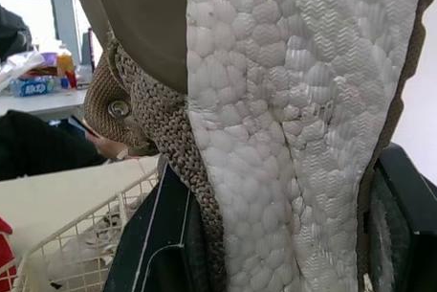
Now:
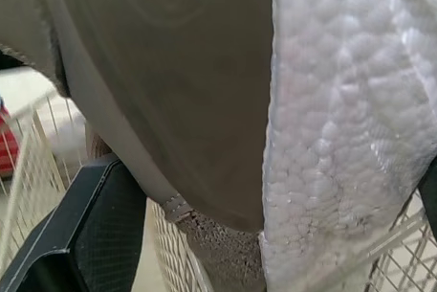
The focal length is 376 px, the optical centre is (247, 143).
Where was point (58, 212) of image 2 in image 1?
on the gripper
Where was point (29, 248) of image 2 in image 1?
on the gripper
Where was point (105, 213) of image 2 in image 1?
on the gripper
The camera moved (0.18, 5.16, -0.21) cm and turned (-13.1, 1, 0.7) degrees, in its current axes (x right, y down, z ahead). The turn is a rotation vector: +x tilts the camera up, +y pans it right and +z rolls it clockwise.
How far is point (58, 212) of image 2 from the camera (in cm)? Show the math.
In image 1: it moves with the camera, so can't triangulate
Estimated depth ≈ 6.6 cm
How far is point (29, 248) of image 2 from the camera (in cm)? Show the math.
In image 1: it moves with the camera, so can't triangulate
Estimated depth ≈ 6.0 cm
